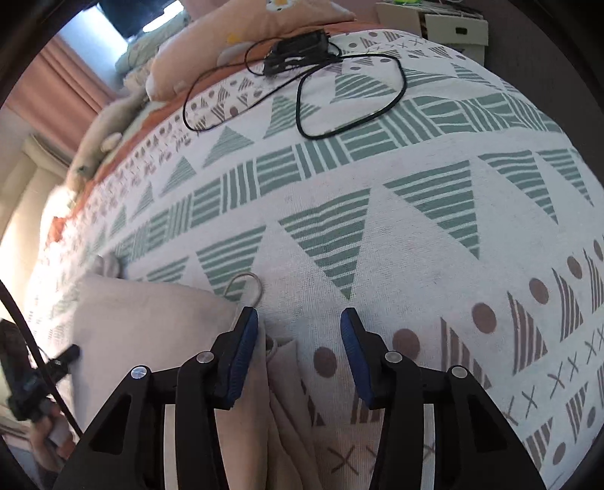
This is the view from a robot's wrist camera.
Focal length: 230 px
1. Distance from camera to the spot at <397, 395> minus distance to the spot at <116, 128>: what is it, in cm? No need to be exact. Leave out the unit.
-73
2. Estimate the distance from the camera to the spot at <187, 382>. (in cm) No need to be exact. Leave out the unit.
6
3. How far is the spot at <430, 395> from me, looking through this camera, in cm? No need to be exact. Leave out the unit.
6
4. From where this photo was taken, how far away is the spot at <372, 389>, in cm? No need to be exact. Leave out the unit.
7
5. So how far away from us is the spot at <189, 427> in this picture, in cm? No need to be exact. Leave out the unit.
5
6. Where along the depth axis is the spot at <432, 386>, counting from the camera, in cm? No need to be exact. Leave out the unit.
6
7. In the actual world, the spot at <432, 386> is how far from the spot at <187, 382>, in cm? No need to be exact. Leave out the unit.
8
